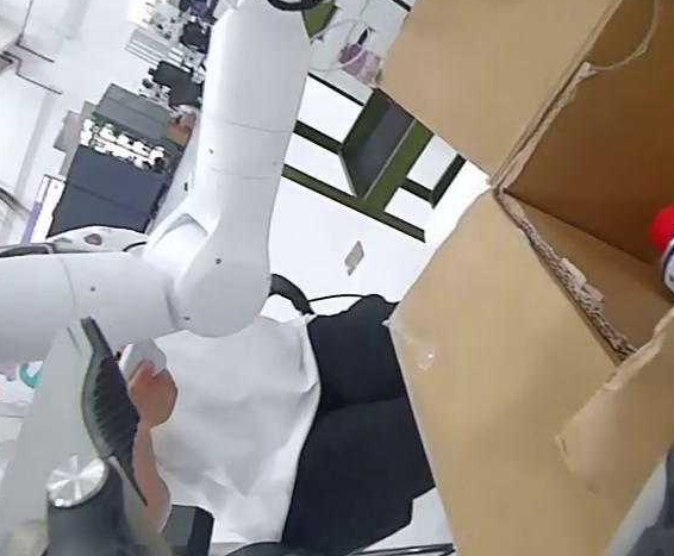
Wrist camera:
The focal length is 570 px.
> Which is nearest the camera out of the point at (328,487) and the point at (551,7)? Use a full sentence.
Comparing the point at (328,487) with the point at (551,7), the nearer to the camera is the point at (551,7).
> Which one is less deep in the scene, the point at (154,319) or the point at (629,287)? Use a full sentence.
Between the point at (154,319) and the point at (629,287), the one that comes first in depth is the point at (629,287).
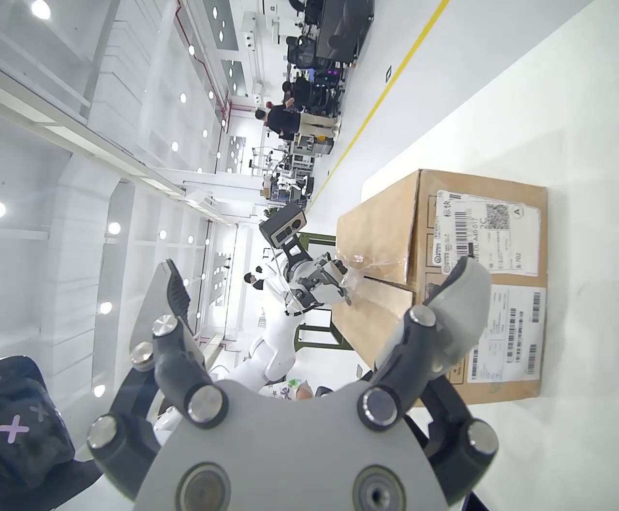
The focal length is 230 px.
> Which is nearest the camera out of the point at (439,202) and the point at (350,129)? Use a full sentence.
Comparing the point at (439,202) with the point at (350,129), the nearer to the camera is the point at (439,202).
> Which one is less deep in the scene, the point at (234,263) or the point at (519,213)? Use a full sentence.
Between the point at (234,263) and the point at (519,213), the one that comes first in depth is the point at (519,213).
